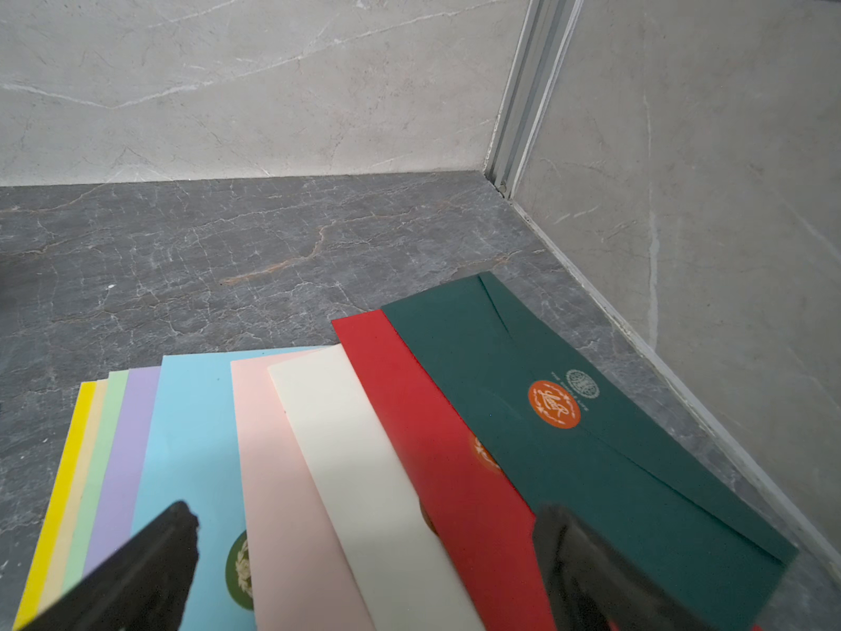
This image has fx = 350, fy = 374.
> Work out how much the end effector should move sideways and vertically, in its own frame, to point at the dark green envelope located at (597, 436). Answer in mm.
Move 133 mm right and 68 mm down.
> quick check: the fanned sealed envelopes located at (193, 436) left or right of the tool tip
The fanned sealed envelopes located at (193, 436)? left.
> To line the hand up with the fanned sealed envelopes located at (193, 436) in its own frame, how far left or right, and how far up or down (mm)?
It's 101 mm left and 54 mm down.
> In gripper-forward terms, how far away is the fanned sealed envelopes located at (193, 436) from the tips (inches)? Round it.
3 in or so.
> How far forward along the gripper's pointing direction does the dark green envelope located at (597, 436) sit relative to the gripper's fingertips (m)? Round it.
Something like 0.10 m.
